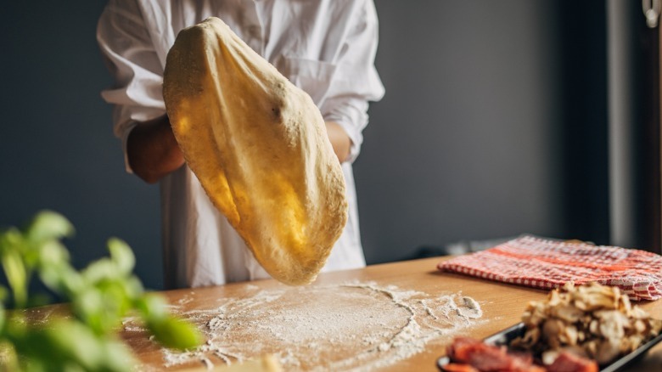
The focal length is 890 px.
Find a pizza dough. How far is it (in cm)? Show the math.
Location: (257, 150)
Edges: (188, 28), (321, 267)
Size in the image = √((321 - 188)² + (267 - 28)²) = 274 px
Real size ≈ 36.0 cm
Distance = focal length · real size / size in the image = 890 · 36.0 / 274 = 116.9 cm
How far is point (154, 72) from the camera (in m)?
1.671
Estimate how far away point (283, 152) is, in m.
1.166
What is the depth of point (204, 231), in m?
1.648
